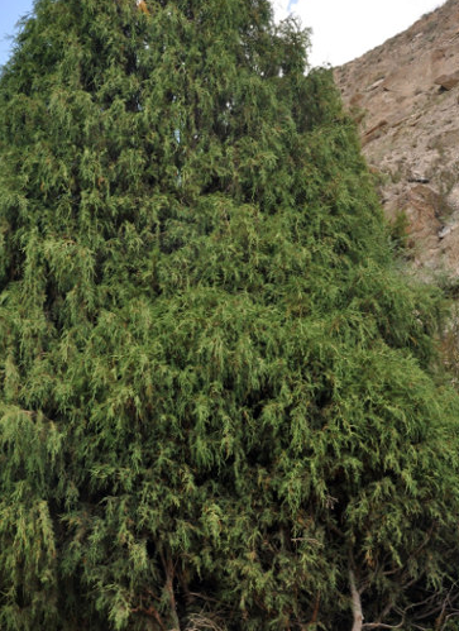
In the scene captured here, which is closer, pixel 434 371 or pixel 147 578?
pixel 147 578

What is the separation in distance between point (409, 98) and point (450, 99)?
3.00 metres

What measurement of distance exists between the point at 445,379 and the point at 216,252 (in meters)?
3.18

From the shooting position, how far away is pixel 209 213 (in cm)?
735

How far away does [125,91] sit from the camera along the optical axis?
301 inches

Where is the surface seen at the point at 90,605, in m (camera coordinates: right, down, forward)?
(-1.22, 2.51, 6.49)

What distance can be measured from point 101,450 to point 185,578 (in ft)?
4.34

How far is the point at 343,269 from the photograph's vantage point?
25.0 feet

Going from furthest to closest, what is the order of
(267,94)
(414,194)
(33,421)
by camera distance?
(414,194), (267,94), (33,421)

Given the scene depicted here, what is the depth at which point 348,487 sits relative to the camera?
676 cm

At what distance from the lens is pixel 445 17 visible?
37.5 m

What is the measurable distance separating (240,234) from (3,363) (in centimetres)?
258

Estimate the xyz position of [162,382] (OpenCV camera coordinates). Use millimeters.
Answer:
(-576, 565, 6292)

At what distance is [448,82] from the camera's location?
1288 inches

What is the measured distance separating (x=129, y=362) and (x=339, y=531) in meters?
2.41

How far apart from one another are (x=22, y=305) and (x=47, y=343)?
1.41 ft

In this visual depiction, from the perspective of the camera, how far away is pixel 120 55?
783cm

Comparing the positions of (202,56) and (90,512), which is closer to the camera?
(90,512)

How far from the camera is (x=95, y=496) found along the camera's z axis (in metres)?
6.65

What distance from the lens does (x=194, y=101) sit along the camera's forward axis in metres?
7.93

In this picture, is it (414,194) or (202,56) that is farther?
(414,194)

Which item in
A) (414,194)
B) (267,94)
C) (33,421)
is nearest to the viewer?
(33,421)

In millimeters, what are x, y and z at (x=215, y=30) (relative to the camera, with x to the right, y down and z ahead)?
(-155, -3206, 8142)
